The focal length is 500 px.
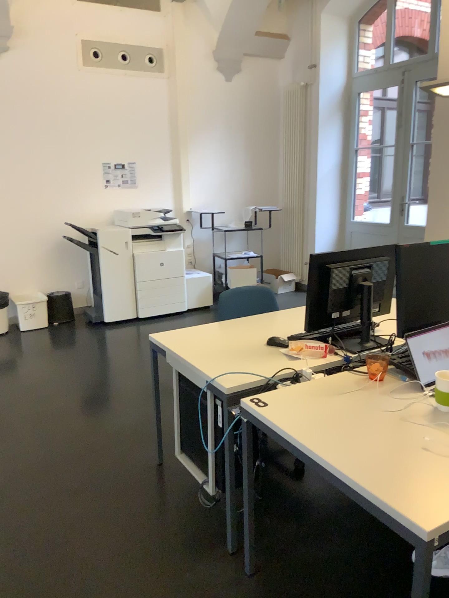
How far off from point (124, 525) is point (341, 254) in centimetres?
155

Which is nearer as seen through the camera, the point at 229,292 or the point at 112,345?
the point at 229,292

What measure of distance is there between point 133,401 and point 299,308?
1.34 metres

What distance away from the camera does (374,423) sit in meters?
1.59

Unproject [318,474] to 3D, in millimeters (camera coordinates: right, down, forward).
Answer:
(464, 894, 2443)

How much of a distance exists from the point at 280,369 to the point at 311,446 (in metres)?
0.60

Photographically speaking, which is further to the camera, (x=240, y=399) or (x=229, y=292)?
(x=229, y=292)

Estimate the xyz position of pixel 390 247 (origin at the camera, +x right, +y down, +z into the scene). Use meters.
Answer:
(0.69, -0.18, 2.05)

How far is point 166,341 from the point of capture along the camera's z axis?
2.41 meters

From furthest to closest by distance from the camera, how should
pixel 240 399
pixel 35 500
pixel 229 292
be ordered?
1. pixel 229 292
2. pixel 35 500
3. pixel 240 399

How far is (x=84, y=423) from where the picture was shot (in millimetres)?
3148

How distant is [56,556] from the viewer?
2.05 meters

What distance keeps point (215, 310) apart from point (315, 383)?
1.11 meters

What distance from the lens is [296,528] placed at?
2.17 metres

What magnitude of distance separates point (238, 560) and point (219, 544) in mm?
121

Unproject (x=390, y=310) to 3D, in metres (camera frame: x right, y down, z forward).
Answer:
(0.71, 0.08, 2.13)

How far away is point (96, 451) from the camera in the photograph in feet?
9.24

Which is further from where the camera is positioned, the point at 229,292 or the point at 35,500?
the point at 229,292

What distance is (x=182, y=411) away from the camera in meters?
2.38

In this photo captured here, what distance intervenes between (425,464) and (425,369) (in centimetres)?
51

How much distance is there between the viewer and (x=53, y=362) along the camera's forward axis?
422 cm

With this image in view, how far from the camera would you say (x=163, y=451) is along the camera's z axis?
2689 mm

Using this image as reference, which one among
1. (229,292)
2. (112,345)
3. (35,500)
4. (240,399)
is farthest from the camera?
(112,345)
